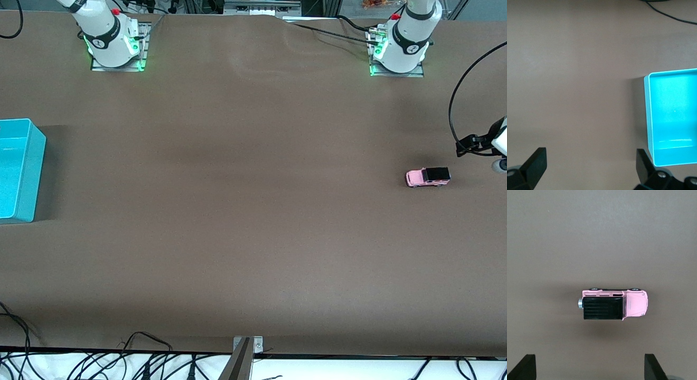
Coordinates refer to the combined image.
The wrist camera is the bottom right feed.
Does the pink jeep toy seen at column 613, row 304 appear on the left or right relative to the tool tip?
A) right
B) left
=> A
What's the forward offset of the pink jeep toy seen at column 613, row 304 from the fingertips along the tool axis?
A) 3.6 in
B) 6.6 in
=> B
